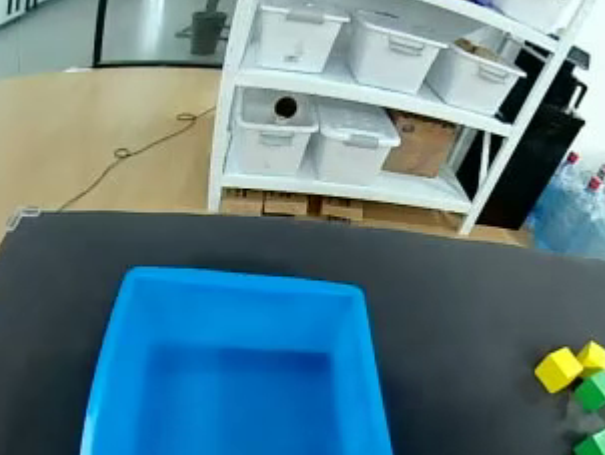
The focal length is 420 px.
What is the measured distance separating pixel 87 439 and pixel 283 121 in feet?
4.734

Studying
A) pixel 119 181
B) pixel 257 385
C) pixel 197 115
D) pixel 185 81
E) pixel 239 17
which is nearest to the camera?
pixel 257 385

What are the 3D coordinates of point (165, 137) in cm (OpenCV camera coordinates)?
(-72.8, -48.0, 208.4)

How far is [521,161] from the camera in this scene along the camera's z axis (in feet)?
5.640

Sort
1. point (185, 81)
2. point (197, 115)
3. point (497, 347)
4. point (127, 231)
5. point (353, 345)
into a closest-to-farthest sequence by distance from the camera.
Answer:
1. point (353, 345)
2. point (497, 347)
3. point (127, 231)
4. point (197, 115)
5. point (185, 81)

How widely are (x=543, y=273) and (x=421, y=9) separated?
157.0 centimetres

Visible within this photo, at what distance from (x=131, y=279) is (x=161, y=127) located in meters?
2.084

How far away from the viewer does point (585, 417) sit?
0.305 m

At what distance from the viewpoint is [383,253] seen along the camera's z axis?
1.468ft

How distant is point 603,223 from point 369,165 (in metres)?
1.058

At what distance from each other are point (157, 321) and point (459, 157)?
2.001 m

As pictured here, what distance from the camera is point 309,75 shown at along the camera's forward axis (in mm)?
1426

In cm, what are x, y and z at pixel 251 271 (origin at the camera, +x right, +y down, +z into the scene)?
(-4.8, 3.9, 39.6)

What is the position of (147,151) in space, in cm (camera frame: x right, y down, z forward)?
(-78.0, -39.5, 197.0)

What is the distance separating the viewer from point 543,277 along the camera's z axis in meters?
0.473

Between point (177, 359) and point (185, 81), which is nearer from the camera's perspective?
point (177, 359)

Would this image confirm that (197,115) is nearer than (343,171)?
No

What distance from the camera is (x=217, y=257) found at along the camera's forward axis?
403 millimetres

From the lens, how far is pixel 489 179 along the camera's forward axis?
1706mm

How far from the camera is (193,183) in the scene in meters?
1.816

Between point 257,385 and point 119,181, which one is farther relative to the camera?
point 119,181

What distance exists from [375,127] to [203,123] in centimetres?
104.7

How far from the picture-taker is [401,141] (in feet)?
5.733
